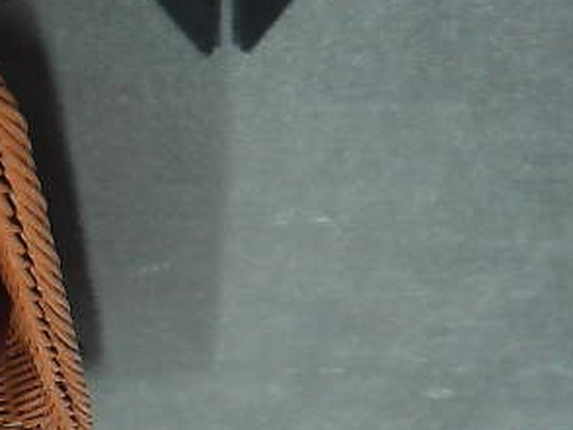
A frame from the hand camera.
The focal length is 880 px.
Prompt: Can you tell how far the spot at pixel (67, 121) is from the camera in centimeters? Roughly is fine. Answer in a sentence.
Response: It's about 31 centimeters away.

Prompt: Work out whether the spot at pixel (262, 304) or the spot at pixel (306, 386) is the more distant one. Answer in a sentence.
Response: The spot at pixel (306, 386) is further away.

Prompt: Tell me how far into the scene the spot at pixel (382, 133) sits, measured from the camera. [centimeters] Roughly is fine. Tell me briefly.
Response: Roughly 33 centimeters from the viewpoint.

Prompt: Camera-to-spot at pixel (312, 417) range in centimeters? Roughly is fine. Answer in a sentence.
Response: It's 56 centimeters away.

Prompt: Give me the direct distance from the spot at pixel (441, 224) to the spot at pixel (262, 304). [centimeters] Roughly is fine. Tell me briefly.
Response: Somewhere around 10 centimeters.

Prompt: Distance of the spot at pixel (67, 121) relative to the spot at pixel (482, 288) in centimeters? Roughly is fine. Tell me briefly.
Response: About 22 centimeters apart.

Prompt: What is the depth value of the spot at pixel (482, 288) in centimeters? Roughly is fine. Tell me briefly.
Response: Close to 43 centimeters.

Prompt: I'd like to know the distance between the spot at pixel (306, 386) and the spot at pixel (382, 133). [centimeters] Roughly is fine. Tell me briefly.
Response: 23 centimeters or so.

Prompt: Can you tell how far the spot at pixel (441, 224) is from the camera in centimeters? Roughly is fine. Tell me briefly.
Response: Somewhere near 38 centimeters.

